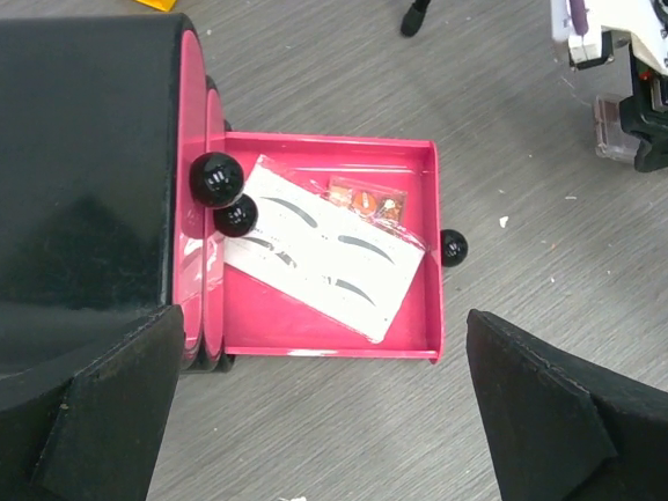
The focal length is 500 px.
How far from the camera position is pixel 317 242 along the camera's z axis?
1.303ft

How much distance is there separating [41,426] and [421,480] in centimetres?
35.3

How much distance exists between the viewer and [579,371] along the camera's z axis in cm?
9.3

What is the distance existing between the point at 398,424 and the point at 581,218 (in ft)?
0.771

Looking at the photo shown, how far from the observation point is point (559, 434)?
0.089m

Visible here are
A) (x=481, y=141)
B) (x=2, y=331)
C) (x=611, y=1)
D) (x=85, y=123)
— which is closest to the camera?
(x=2, y=331)

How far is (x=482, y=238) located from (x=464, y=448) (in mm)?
170

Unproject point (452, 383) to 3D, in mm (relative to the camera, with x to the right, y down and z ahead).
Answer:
(93, 105, 394)

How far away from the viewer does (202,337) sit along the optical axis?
10.98 inches

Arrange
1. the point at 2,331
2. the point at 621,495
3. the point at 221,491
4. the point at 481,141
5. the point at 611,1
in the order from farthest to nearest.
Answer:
the point at 481,141, the point at 221,491, the point at 611,1, the point at 2,331, the point at 621,495

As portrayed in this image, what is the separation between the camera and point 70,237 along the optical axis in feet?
0.748

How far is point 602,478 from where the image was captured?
0.075 m

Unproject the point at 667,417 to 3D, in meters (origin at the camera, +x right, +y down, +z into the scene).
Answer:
(0.045, 0.023, 0.067)

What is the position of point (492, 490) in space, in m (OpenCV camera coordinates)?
(0.120, 0.182, 0.375)

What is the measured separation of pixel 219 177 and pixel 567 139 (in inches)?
13.14

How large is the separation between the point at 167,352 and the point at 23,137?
171mm

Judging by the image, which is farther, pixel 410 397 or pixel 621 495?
pixel 410 397

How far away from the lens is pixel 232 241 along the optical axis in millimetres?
398

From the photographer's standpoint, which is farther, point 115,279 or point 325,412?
point 325,412

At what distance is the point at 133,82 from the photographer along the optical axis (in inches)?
9.81

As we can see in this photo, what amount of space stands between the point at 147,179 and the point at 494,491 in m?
0.331

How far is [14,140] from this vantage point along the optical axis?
0.239 m

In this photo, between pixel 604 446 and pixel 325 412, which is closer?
pixel 604 446
